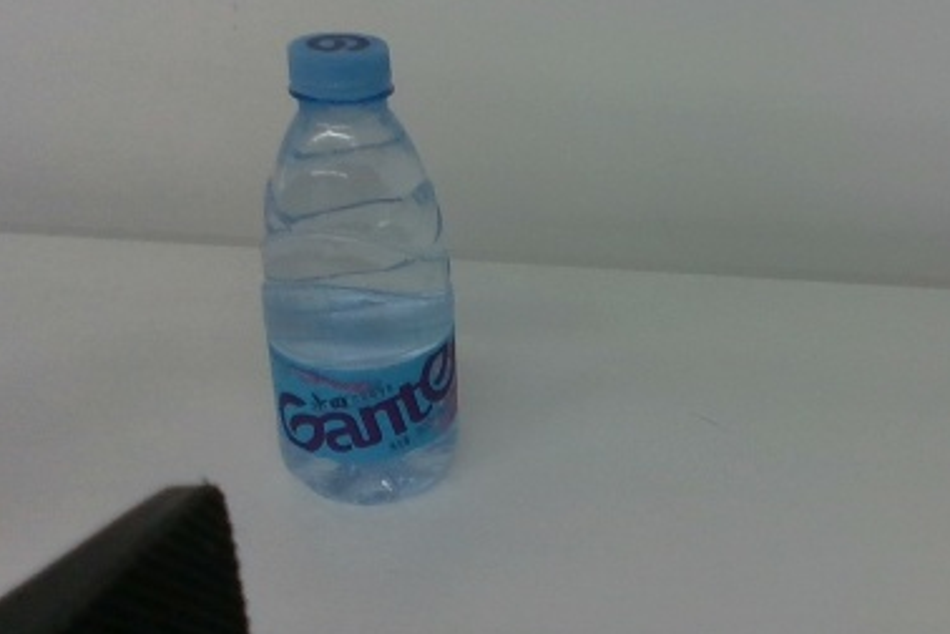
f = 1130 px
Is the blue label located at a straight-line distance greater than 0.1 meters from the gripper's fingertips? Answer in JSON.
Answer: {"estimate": true}
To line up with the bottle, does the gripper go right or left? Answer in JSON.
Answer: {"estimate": "left"}
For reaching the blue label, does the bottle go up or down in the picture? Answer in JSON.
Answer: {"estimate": "down"}
